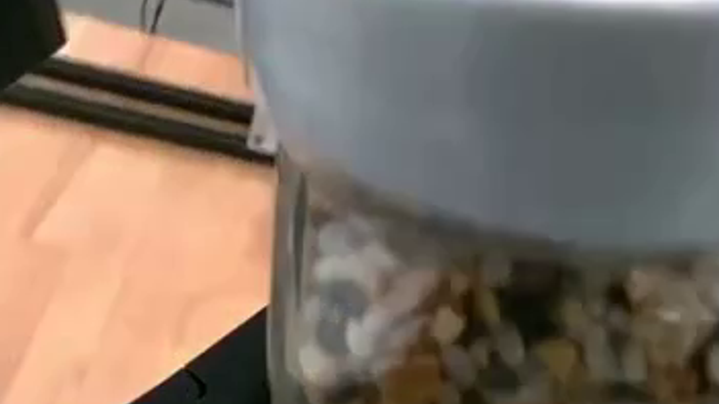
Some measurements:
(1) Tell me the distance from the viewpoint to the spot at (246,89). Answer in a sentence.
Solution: The range from the camera to the spot at (246,89) is 76.3 centimeters.
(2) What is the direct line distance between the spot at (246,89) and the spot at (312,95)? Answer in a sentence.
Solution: As the crow flies, the spot at (246,89) to the spot at (312,95) is 73.0 centimeters.
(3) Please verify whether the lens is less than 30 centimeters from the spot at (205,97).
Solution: Nope.
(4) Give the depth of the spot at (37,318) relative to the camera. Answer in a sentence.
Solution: The camera sees the spot at (37,318) at a depth of 51.7 centimeters.
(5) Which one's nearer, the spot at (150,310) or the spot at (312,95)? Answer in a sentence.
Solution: Of the spot at (150,310) and the spot at (312,95), nearest the camera position is the spot at (312,95).
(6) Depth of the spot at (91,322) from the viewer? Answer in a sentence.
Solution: The spot at (91,322) sits 52.7 centimeters from the camera.
